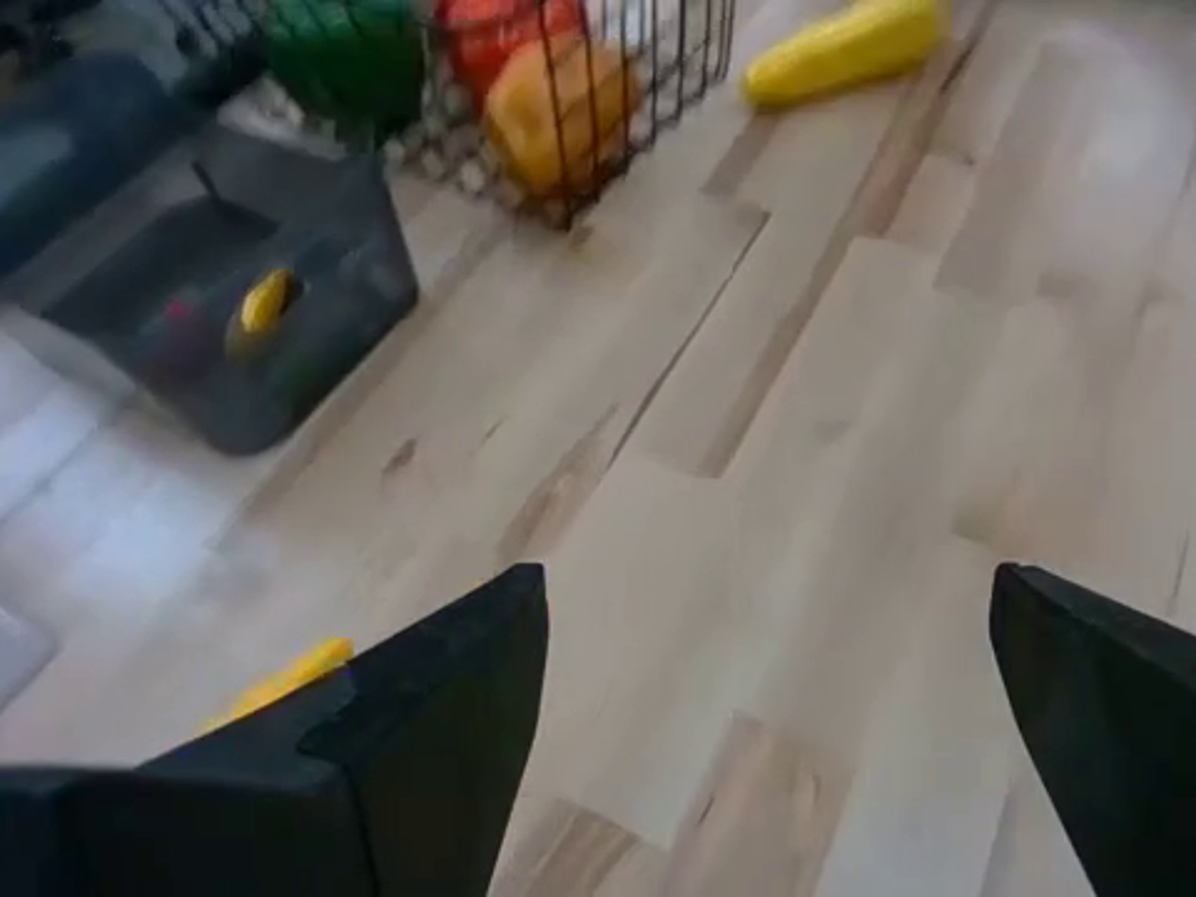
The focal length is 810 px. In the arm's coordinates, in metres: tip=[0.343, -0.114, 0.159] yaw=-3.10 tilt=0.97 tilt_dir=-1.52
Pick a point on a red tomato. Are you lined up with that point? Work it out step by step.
Red tomato: at (479, 58)
Where the gripper would land if lowered vertically: (748, 836)
Offset right in the image ≈ -0.128 m
Offset up in the image ≈ 0.365 m
Image right, in the arm's axes = (cos(yaw), sin(yaw)) = (cos(-3.10), sin(-3.10)) = (-0.999, -0.042)
Image up, in the arm's axes = (-sin(yaw), cos(yaw)) = (0.042, -0.999)
Move = offset right × image right + offset up × image up = -0.128 × (-0.999, -0.042) + 0.365 × (0.042, -0.999) = (0.143, -0.359) m
New position = tip + move = (0.343, -0.114) + (0.143, -0.359) = (0.486, -0.473) m
Length of the move = √(0.143² + (-0.359)²) = 0.386 m
Lined up (within 0.02 m)? 0.386 ≥ 0.02, so no
